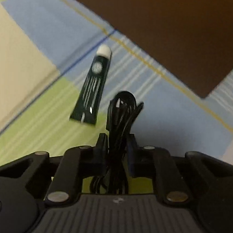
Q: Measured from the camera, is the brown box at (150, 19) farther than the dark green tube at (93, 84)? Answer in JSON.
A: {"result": false}
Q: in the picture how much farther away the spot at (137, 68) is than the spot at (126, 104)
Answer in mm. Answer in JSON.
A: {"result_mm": 42}
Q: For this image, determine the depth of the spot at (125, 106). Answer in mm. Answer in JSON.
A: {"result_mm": 161}
